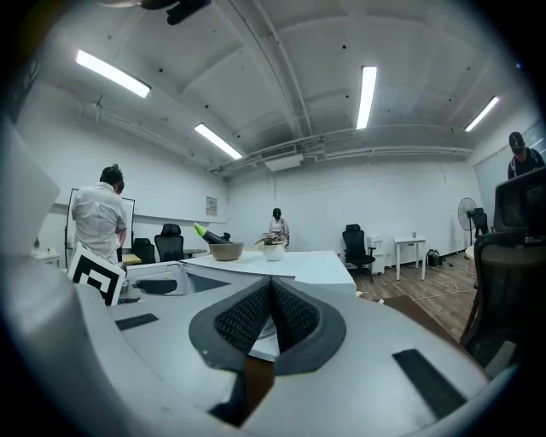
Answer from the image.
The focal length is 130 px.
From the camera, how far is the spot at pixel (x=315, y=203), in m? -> 3.35 m
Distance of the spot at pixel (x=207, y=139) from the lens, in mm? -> 2799 mm
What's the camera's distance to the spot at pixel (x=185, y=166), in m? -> 3.04 m
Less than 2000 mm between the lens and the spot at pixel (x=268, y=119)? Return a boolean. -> false
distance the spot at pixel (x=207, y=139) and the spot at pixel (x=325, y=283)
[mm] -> 3742 mm
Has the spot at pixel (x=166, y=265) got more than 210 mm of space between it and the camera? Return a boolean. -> true
